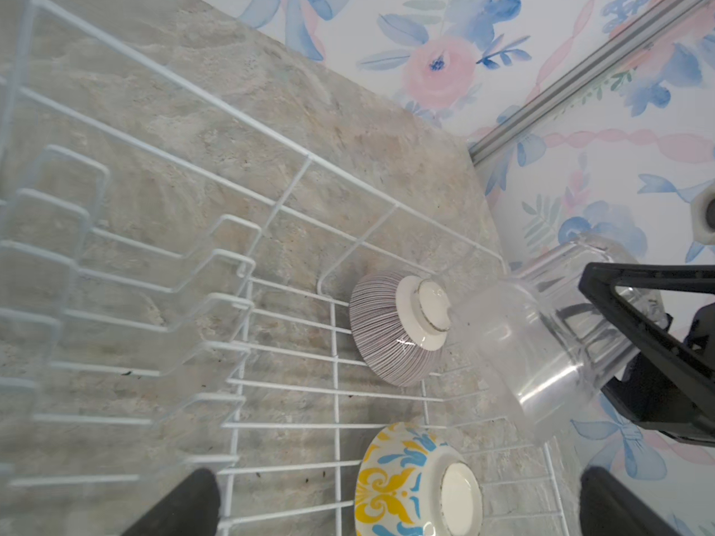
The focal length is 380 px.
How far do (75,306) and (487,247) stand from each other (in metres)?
0.571

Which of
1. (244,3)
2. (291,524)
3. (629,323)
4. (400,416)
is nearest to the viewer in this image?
(629,323)

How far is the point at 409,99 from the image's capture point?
0.643m

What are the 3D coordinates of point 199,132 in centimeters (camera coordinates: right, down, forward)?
(-13.8, -11.3, 35.5)

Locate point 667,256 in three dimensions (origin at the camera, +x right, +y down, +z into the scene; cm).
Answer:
(50.9, -1.7, 55.5)

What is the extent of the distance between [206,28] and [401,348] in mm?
365

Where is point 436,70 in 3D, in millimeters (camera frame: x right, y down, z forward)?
(131, -298, 598)

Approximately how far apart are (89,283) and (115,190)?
70 mm

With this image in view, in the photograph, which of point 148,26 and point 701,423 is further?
point 148,26

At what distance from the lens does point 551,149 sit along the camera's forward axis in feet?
2.324

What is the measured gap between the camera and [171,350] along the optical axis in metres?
0.271

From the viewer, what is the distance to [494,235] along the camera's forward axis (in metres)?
0.689

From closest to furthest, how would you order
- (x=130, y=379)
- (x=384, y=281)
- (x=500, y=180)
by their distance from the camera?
1. (x=130, y=379)
2. (x=384, y=281)
3. (x=500, y=180)

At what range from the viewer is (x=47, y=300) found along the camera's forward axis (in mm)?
242

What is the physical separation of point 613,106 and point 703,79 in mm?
128

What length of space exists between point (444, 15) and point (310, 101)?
0.751 feet

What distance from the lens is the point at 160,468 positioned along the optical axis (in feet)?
0.792

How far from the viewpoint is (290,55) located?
19.08 inches

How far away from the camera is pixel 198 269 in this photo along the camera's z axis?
0.301 meters

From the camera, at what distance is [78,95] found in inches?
11.88

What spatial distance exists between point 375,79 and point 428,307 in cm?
40.3

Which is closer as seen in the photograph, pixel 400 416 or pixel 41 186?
pixel 41 186
